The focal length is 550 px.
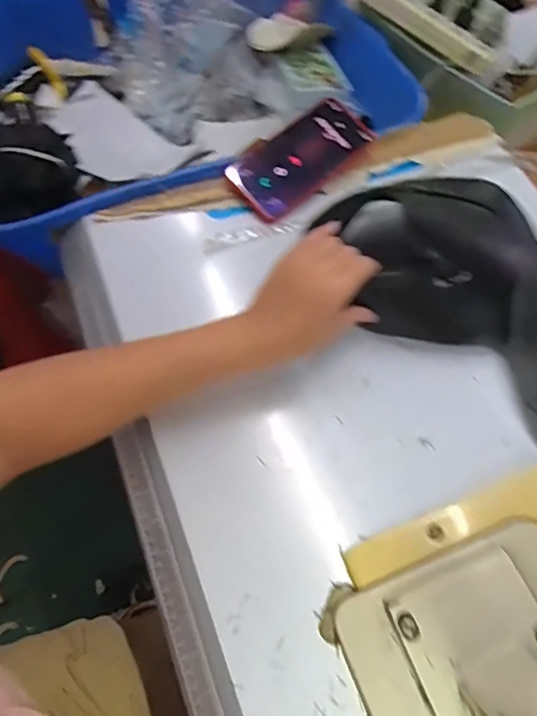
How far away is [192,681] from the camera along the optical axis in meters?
0.398

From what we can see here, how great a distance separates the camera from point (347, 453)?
0.481 m

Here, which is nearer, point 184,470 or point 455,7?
point 184,470

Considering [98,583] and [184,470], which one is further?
[98,583]

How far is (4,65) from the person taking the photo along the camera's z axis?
904 mm

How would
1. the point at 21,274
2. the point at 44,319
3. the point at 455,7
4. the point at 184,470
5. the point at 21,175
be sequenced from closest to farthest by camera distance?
1. the point at 184,470
2. the point at 21,175
3. the point at 455,7
4. the point at 21,274
5. the point at 44,319

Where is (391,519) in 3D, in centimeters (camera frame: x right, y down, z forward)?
(10.1, 13.3, 45.6)

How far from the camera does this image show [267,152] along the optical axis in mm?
610

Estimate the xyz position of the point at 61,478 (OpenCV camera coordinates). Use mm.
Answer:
(-436, 254, 1164)

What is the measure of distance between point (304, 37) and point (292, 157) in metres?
0.332

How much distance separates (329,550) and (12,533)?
0.933 metres

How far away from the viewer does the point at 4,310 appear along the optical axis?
3.358 feet

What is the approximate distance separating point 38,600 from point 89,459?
28.7 cm

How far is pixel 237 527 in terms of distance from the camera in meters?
0.441

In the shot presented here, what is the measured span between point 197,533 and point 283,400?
13.4cm

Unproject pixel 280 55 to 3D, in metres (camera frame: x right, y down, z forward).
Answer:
(0.018, -0.457, 0.837)

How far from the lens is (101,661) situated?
498 mm

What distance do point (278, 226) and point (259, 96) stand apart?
0.352 m

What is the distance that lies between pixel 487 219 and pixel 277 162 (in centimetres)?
23.0

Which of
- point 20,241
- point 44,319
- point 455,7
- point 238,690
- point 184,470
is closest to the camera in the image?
point 238,690

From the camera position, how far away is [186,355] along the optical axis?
43.7 centimetres

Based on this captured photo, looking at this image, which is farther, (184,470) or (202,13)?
(202,13)

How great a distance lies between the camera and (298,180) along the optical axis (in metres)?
0.611
